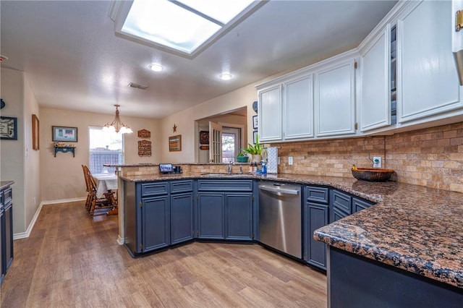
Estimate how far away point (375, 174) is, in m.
2.11
